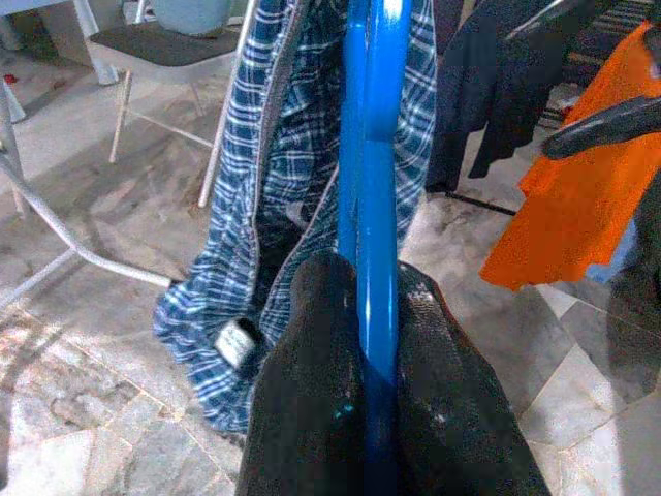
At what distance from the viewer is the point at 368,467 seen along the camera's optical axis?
0.061 metres

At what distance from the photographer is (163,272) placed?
42.51 inches

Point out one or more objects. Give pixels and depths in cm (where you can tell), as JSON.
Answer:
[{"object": "blue bar", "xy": [374, 207], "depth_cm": 7.4}, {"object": "shirt", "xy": [259, 207]}]

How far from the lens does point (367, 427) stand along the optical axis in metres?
0.061

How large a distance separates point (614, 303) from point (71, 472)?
1.332m

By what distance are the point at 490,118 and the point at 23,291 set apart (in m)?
1.028

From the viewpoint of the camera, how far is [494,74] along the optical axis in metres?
0.713

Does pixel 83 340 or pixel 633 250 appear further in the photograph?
pixel 633 250

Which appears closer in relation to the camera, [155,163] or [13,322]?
[13,322]

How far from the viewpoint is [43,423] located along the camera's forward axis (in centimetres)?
81.1

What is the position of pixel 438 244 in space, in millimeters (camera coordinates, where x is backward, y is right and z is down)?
(-1272, 323, -10)

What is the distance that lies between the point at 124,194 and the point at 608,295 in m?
1.450

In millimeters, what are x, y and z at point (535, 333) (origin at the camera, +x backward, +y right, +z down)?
(-1058, 517, 218)

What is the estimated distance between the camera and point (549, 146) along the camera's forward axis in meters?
0.244

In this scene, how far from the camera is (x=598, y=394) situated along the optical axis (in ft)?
3.078

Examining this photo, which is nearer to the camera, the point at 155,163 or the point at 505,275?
the point at 505,275

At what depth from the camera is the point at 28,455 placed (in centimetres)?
77.3

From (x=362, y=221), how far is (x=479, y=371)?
0.101 feet
